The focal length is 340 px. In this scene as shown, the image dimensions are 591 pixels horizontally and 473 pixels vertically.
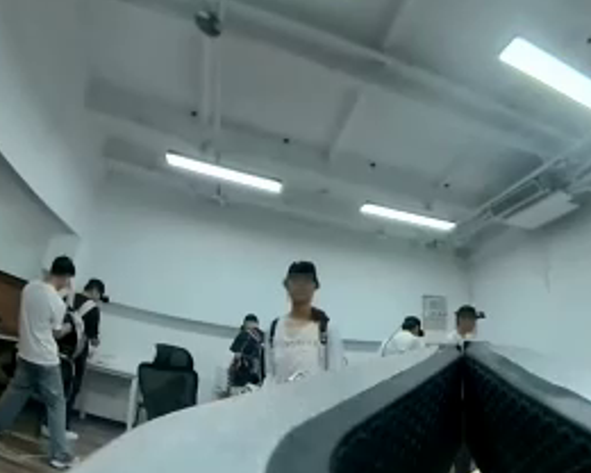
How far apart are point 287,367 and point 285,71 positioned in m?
2.516

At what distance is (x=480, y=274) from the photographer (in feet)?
16.304

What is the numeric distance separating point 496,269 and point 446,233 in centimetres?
96.7

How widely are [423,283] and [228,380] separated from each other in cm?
308.4

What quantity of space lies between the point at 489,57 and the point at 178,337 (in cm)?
473.9

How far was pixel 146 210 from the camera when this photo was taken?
4957 mm

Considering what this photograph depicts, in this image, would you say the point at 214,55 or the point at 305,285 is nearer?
the point at 305,285

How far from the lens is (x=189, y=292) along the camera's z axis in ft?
15.684

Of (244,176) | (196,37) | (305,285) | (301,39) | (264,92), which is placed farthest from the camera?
(244,176)

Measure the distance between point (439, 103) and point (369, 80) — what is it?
0.698m

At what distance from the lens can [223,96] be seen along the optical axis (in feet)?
11.842

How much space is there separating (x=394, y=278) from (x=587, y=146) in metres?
3.370

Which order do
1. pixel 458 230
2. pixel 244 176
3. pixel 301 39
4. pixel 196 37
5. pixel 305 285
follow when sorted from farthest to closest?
1. pixel 458 230
2. pixel 244 176
3. pixel 196 37
4. pixel 301 39
5. pixel 305 285

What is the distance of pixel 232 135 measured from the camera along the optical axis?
4066 millimetres

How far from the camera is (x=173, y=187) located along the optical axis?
199.85 inches

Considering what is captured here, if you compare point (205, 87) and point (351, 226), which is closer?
point (205, 87)

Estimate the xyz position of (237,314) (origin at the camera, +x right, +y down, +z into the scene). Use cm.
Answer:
(-76.7, 100.5, 479.3)

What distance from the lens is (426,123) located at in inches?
128.88

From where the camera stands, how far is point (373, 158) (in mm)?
4004

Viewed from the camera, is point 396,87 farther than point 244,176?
No

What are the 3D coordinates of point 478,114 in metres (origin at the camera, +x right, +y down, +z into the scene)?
(1.683, -1.167, 2.825)

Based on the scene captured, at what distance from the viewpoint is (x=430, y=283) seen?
17.084 ft

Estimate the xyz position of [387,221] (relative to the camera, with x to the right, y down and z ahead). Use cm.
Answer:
(132.9, -20.2, 504.2)
